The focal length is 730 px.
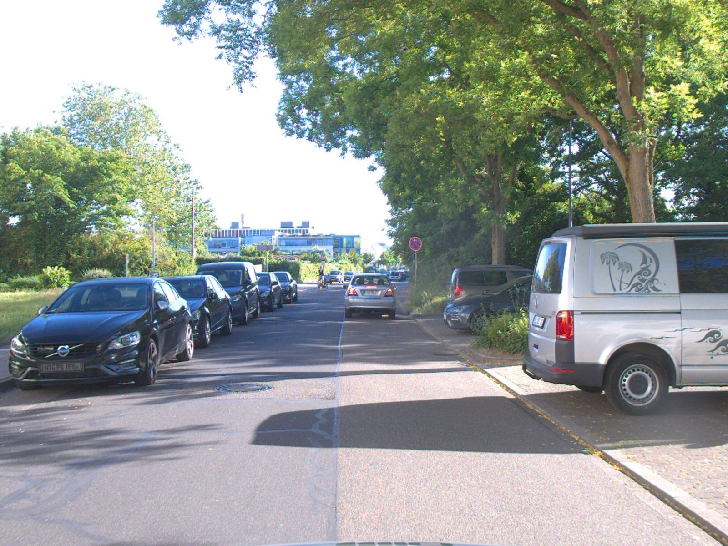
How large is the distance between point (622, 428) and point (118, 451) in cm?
481

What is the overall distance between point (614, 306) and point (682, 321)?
0.76 meters

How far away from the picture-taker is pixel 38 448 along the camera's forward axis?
652 centimetres

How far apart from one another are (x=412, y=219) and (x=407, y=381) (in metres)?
30.5

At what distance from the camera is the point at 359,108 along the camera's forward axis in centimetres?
2233

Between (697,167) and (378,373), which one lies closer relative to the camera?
(378,373)

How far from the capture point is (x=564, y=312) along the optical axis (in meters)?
8.18

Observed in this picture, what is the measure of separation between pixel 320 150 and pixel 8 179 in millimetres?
27874

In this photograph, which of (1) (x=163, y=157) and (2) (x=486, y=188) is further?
(1) (x=163, y=157)

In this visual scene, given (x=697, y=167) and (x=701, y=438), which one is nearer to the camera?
(x=701, y=438)

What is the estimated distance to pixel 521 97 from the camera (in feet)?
54.0

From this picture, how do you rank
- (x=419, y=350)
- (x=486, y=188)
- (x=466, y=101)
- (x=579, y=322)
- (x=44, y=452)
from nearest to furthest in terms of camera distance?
(x=44, y=452), (x=579, y=322), (x=419, y=350), (x=466, y=101), (x=486, y=188)

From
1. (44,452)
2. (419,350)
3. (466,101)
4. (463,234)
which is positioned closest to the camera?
(44,452)

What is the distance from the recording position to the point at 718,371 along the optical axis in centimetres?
803

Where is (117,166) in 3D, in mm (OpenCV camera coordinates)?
(-17398, -7169, 51609)

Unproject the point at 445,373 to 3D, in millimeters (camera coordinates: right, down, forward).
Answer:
(1267, 1490, 11473)

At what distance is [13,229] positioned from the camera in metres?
57.5

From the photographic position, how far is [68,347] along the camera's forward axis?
9275mm

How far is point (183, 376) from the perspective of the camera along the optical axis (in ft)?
35.5

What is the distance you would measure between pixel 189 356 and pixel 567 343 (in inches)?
280

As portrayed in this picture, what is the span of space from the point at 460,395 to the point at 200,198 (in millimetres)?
65813

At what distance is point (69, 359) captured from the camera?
929cm

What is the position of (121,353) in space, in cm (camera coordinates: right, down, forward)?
(-314, 99, 948)
